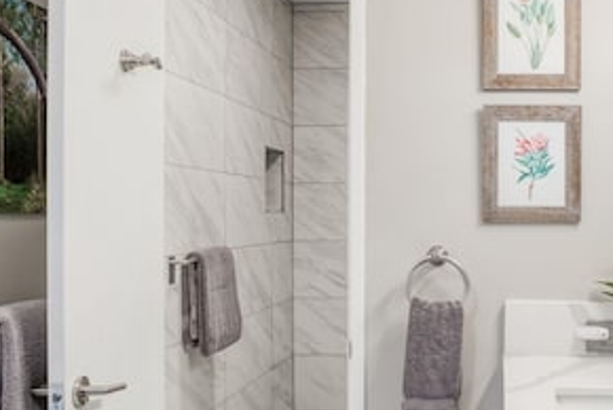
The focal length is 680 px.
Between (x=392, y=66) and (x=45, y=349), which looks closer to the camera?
(x=45, y=349)

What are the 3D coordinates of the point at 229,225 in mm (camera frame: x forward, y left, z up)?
(2698, 277, -78)

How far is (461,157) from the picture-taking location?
189cm

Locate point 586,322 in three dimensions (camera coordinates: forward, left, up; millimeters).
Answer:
(1751, -768, -324)

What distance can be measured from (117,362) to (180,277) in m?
0.63

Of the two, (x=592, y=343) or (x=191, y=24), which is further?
(x=191, y=24)

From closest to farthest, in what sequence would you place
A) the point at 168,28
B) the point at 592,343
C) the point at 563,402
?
the point at 563,402 < the point at 592,343 < the point at 168,28

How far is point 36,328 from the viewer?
1557mm

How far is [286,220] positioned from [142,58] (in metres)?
1.73

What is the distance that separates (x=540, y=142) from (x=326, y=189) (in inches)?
68.4

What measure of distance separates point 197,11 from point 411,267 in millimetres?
1168

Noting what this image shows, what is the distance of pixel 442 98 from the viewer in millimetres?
1898

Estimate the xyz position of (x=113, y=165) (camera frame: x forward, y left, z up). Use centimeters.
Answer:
(166, 42, 9)

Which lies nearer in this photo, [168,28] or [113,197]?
[113,197]

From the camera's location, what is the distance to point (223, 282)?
7.82 ft

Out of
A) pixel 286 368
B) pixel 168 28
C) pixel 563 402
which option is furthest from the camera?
pixel 286 368

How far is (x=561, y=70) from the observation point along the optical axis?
1.81 metres

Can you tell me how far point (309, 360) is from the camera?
342cm

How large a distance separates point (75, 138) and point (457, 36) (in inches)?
40.5

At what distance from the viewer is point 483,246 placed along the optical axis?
6.12 ft

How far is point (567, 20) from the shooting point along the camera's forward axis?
5.92 feet

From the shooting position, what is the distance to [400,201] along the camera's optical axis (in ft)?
6.31

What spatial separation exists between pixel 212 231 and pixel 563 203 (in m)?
1.28
